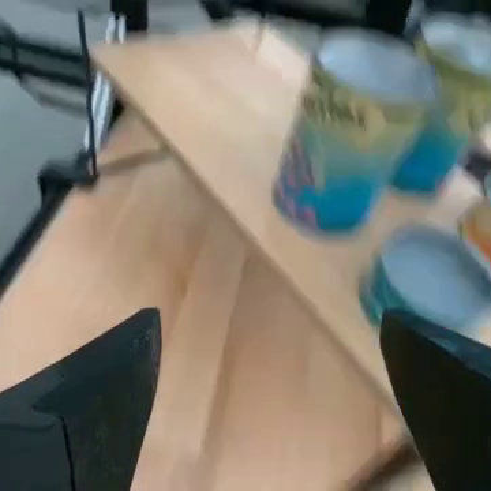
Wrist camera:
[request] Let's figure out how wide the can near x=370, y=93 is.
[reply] 6.0 centimeters
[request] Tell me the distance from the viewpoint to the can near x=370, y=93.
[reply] 21.1 centimeters
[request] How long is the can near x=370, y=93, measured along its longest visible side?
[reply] 11.4 centimeters
